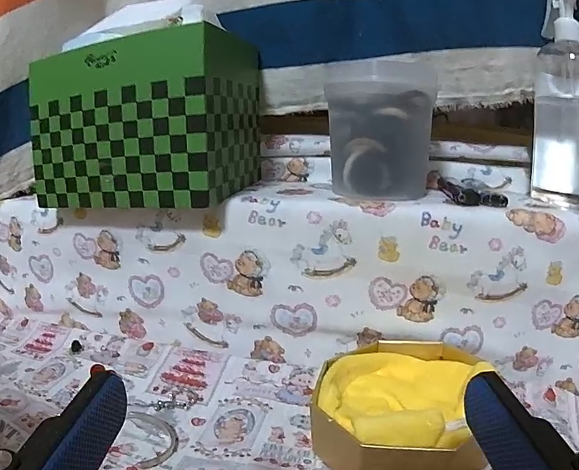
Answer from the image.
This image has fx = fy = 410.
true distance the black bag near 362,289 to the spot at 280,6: Not visible.
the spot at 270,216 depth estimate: 30.0 centimetres.
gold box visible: Y.
